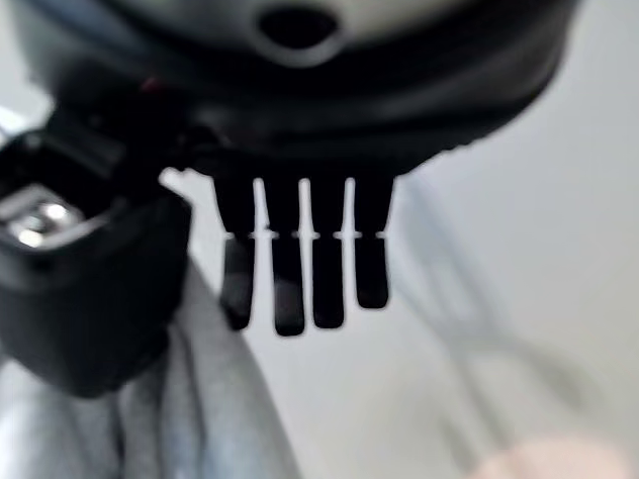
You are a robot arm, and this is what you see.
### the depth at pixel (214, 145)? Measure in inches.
~2.7 in

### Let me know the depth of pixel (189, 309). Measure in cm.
~8.1 cm

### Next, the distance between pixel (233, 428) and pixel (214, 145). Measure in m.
~0.065 m

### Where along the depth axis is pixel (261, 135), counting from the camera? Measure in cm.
~6.5 cm

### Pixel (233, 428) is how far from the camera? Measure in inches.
~2.7 in

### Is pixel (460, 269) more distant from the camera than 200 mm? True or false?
true

